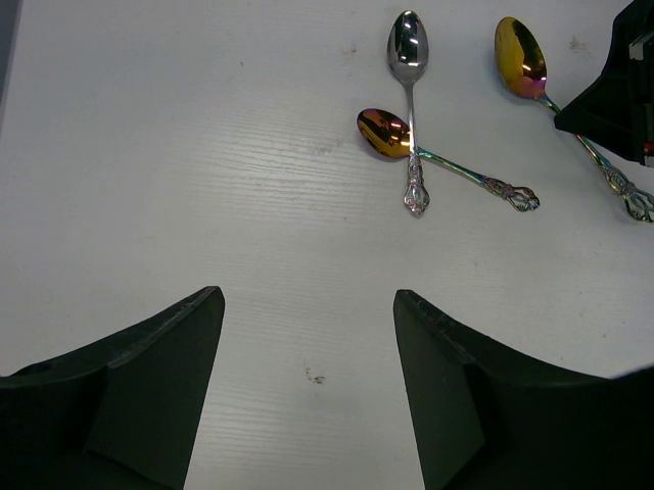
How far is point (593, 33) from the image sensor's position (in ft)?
1.106

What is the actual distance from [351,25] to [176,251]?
0.239 metres

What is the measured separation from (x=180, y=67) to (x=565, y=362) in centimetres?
39.6

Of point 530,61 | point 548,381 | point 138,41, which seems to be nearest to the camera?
point 548,381

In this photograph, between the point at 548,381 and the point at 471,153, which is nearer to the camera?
the point at 548,381

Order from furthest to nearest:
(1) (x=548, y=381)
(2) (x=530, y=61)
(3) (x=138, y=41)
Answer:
(3) (x=138, y=41)
(2) (x=530, y=61)
(1) (x=548, y=381)

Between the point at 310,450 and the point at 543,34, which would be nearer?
the point at 310,450

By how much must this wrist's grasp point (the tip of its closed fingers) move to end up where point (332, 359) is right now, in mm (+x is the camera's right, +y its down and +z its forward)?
(13, 68, 165)

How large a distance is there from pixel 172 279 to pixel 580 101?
13.09 inches

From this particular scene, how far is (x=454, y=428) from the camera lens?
0.085 m

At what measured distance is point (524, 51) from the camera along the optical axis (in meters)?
0.309

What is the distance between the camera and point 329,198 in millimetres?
324

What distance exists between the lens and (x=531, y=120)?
1.085 feet

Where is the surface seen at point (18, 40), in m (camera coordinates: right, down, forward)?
(-0.257, -0.178, 0.334)

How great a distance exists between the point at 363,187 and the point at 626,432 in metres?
0.292

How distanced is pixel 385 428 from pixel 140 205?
0.865 ft

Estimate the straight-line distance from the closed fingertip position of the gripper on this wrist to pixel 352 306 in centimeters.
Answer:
17.2

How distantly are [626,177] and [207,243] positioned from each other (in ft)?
1.143

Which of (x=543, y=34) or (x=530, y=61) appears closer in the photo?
(x=530, y=61)

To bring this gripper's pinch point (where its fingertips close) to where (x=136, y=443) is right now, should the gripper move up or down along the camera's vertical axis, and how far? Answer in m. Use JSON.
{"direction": "down", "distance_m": 0.023}

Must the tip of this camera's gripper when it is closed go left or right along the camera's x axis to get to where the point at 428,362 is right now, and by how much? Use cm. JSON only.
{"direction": "right", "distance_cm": 3.3}

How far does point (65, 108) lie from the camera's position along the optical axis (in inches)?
12.94

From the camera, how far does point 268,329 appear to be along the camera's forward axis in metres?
0.315

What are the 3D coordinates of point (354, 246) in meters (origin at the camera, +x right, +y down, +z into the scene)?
(0.025, -0.004, 0.321)

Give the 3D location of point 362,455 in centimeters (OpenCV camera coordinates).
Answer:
(3.0, 15.9, 30.8)

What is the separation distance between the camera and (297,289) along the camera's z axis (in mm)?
318

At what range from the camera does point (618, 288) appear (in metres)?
0.320
